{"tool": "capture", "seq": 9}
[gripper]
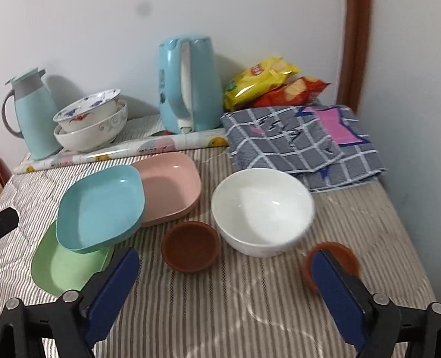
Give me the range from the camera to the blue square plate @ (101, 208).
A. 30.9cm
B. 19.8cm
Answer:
A.
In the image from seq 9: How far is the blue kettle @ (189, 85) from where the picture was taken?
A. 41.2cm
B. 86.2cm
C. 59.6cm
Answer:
A.
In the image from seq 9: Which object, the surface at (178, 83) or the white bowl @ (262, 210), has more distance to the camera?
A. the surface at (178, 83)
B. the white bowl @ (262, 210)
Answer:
A.
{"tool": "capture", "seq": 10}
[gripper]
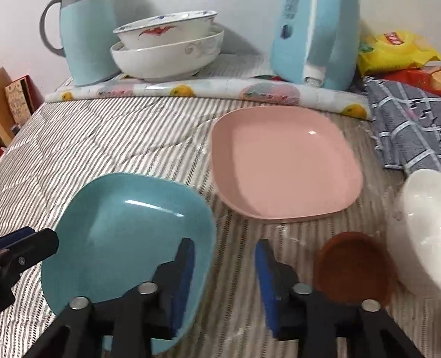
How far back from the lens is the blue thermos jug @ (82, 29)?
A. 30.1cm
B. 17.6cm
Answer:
A.
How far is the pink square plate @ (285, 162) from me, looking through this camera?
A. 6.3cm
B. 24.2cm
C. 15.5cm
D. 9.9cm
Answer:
B.
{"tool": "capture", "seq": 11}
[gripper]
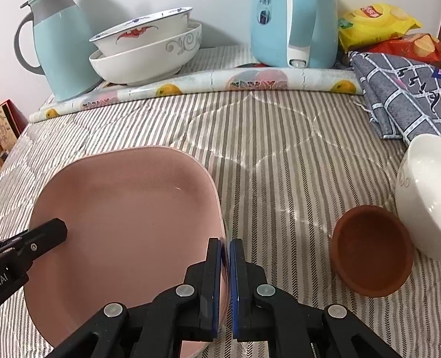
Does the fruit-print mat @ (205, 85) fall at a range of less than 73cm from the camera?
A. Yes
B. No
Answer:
A.
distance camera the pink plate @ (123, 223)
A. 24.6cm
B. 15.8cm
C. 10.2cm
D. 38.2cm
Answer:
B.
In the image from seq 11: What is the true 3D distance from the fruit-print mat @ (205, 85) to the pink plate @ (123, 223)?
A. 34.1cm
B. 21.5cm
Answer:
B.
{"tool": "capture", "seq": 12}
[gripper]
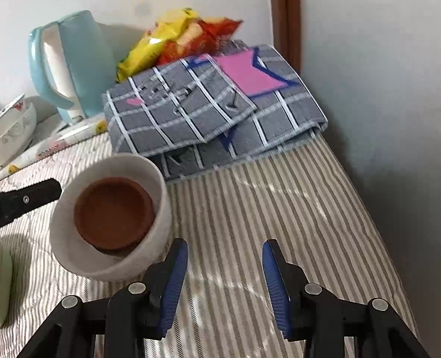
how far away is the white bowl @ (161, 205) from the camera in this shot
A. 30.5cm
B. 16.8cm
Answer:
B.
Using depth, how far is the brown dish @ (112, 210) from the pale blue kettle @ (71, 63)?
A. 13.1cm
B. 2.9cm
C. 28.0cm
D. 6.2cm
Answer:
C.
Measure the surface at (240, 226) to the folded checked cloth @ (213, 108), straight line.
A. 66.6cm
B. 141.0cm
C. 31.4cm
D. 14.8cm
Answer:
D.
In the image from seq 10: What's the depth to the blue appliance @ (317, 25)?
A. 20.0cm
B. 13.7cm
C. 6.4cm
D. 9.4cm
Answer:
A.
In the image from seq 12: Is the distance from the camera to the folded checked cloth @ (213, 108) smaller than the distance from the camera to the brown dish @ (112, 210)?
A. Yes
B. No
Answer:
B.
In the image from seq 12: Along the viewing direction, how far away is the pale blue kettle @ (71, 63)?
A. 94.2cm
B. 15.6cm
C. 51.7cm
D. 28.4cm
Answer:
D.
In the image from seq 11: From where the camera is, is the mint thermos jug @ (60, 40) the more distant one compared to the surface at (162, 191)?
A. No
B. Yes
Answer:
B.
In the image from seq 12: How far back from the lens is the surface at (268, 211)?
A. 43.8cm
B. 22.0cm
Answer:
B.
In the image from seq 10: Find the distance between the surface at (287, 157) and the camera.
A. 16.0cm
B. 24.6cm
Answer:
B.
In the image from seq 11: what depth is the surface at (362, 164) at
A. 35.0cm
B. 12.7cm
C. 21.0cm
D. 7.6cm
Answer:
C.
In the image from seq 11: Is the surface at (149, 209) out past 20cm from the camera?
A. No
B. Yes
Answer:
A.
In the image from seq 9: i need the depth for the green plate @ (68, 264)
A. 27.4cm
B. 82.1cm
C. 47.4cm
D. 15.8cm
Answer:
A.
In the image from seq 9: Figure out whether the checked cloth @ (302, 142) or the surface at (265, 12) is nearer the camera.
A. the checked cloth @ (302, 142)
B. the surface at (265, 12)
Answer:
A.
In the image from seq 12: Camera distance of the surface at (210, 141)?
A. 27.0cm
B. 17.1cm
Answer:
A.
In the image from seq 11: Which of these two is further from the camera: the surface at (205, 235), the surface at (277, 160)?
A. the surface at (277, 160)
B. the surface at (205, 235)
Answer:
A.
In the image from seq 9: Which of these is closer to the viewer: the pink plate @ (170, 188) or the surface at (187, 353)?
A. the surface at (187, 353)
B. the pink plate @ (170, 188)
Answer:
A.
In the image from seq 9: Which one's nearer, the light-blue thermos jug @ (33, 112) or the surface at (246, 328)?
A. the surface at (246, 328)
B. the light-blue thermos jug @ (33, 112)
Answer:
A.
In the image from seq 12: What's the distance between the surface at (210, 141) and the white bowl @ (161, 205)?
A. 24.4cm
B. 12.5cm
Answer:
B.
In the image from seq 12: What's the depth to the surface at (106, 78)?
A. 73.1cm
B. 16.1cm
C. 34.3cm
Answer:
C.
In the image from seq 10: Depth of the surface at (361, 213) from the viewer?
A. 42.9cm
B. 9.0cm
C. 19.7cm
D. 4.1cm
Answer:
C.
